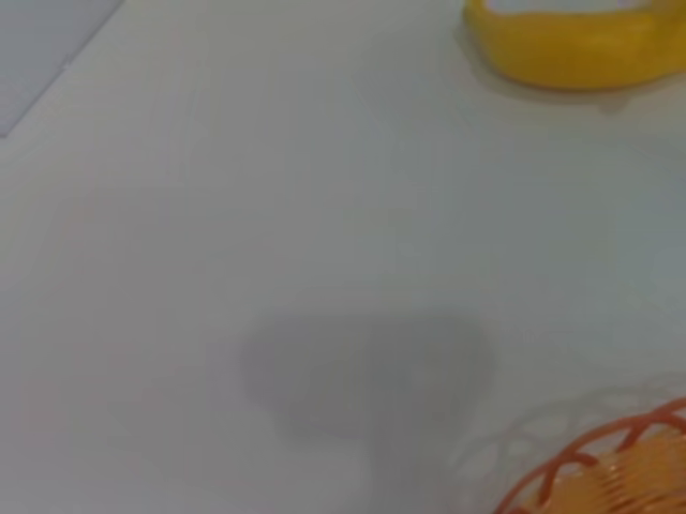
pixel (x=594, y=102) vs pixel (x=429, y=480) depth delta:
10.1 cm
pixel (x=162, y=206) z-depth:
35.4 cm
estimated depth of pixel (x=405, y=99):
37.7 cm
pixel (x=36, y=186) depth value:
37.3 cm
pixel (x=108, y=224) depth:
35.1 cm
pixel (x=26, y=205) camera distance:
36.7 cm
